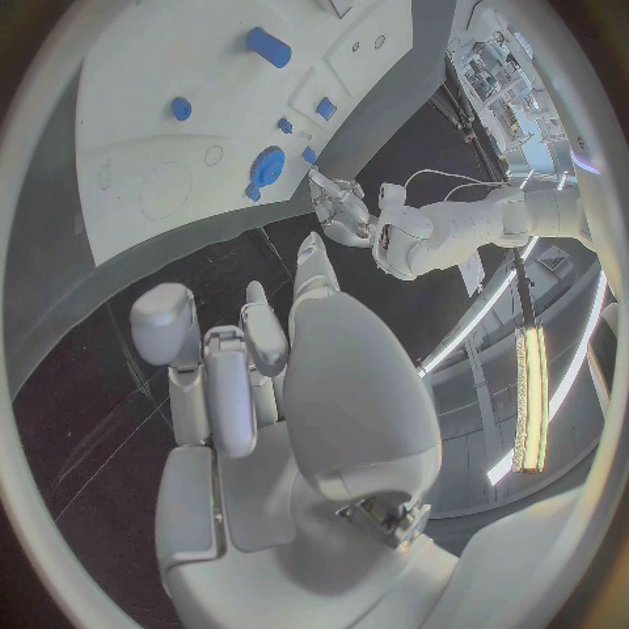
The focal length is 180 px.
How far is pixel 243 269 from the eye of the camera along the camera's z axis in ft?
2.597

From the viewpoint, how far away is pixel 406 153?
0.609 metres

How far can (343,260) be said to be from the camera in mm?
1036

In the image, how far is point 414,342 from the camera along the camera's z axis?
1077 millimetres

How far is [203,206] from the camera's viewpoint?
207 mm

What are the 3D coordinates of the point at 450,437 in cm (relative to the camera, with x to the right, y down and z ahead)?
(240.2, 167.7, 216.4)

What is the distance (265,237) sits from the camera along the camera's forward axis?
2.956ft

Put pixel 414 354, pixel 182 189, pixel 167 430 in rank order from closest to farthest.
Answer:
pixel 182 189 → pixel 167 430 → pixel 414 354

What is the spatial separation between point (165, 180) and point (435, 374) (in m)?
3.258

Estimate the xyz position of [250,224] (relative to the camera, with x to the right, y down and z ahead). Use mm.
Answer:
(-132, -163, 370)

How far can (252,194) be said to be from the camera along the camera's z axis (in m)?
0.257

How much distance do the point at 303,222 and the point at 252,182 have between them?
73.0 cm

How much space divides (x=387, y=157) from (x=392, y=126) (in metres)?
0.207

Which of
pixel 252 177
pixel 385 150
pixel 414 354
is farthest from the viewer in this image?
pixel 414 354

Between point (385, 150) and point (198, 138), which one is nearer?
point (198, 138)

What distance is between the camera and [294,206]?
1.558ft

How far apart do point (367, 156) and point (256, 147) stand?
0.543 metres

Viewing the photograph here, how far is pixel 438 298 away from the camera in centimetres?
100.2

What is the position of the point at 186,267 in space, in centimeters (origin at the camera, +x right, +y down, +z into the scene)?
(-49.2, -15.0, 60.4)

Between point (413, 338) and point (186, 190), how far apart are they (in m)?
1.274

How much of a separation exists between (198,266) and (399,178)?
926 mm

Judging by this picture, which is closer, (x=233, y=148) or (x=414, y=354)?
(x=233, y=148)

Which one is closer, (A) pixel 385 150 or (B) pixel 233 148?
(B) pixel 233 148
